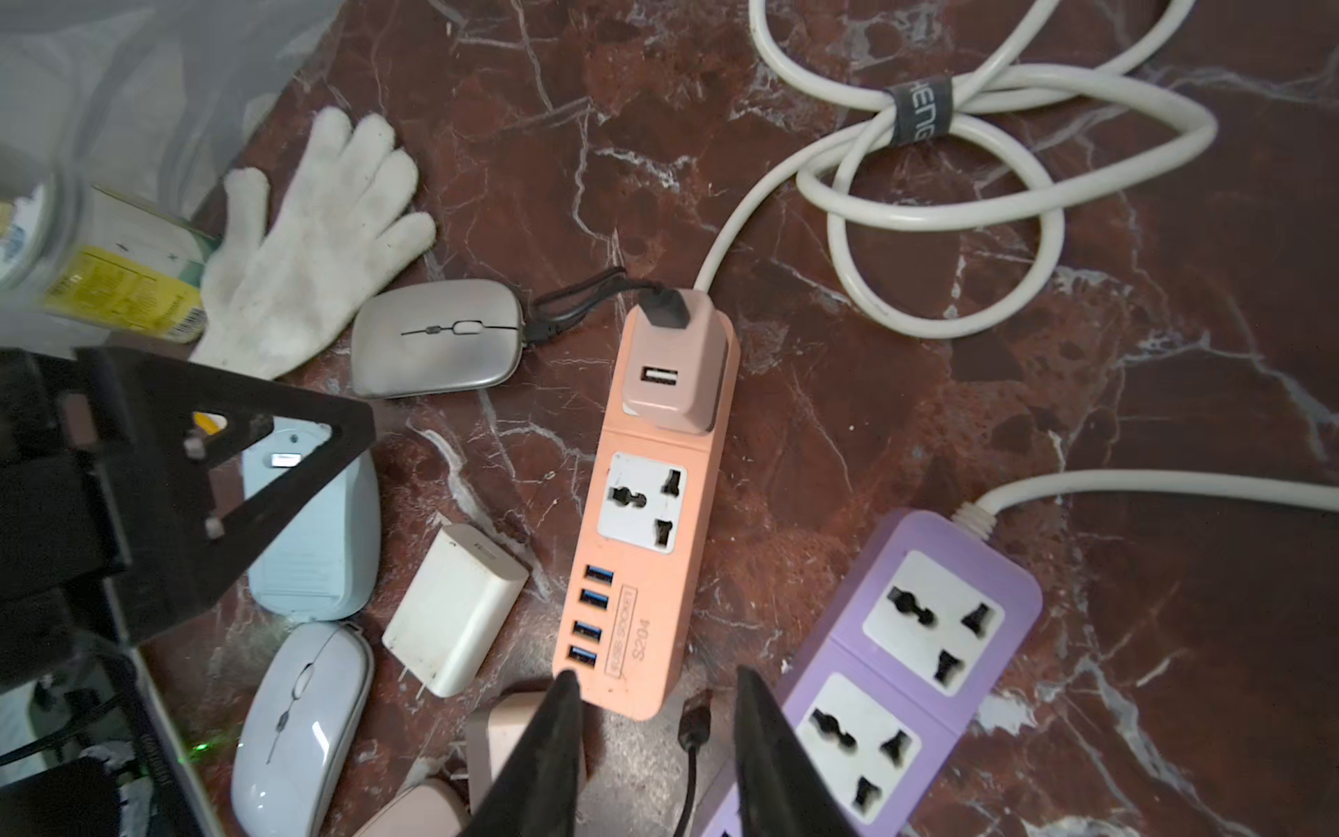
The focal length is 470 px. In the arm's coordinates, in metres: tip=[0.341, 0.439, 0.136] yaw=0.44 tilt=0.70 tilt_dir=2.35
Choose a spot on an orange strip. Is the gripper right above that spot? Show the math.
Orange strip: pixel (645, 543)
Spot straight below the gripper: (731, 596)
Gap right in the picture ≈ -0.030 m
Gap up in the picture ≈ 0.022 m
Picture right, in the arm's axes = (cos(yaw), sin(yaw)) = (cos(0.44), sin(0.44)) = (0.905, 0.426)
Picture up, in the arm's axes = (-sin(yaw), cos(yaw)) = (-0.426, 0.905)
Move = gap right × picture right + gap up × picture up = -0.030 × (0.905, 0.426) + 0.022 × (-0.426, 0.905) = (-0.037, 0.007) m
New position = tip + move = (0.341, 0.439) + (-0.037, 0.007) = (0.304, 0.446) m
Length of the move = √((-0.037)² + 0.007²) = 0.038 m
Lined up (within 0.02 m)? 0.038 ≥ 0.02, so no
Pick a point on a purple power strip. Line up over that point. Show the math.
Purple power strip: pixel (906, 652)
Spot straight below the gripper: (731, 596)
Gap right in the picture ≈ 0.065 m
Gap up in the picture ≈ -0.011 m
Picture right, in the arm's axes = (cos(yaw), sin(yaw)) = (cos(0.44), sin(0.44)) = (0.905, 0.426)
Picture up, in the arm's axes = (-sin(yaw), cos(yaw)) = (-0.426, 0.905)
Move = gap right × picture right + gap up × picture up = 0.065 × (0.905, 0.426) + (-0.011) × (-0.426, 0.905) = (0.064, 0.018) m
New position = tip + move = (0.341, 0.439) + (0.064, 0.018) = (0.405, 0.457) m
Length of the move = √(0.064² + 0.018²) = 0.066 m
Lined up to begin with (within 0.02 m)? 0.066 ≥ 0.02, so no
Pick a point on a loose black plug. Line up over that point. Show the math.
Loose black plug: pixel (696, 716)
Spot straight below the gripper: (731, 596)
Gap right in the picture ≈ -0.013 m
Gap up in the picture ≈ -0.041 m
Picture right, in the arm's axes = (cos(yaw), sin(yaw)) = (cos(0.44), sin(0.44)) = (0.905, 0.426)
Picture up, in the arm's axes = (-sin(yaw), cos(yaw)) = (-0.426, 0.905)
Move = gap right × picture right + gap up × picture up = -0.013 × (0.905, 0.426) + (-0.041) × (-0.426, 0.905) = (0.006, -0.043) m
New position = tip + move = (0.341, 0.439) + (0.006, -0.043) = (0.347, 0.396) m
Length of the move = √(0.006² + (-0.043)²) = 0.043 m
Lined up to begin with (within 0.02 m)? 0.043 ≥ 0.02, so no
